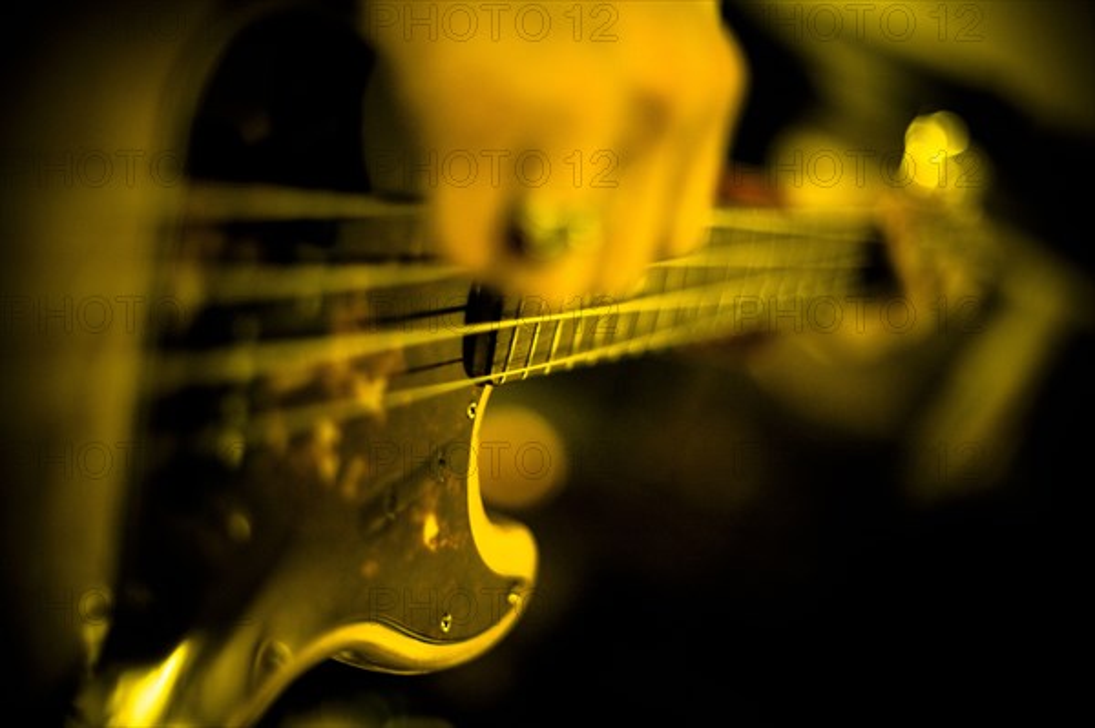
- How far from the camera would you say the fret at column 511, row 347 is, in cm? Answer in JSON.
- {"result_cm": 44.6}
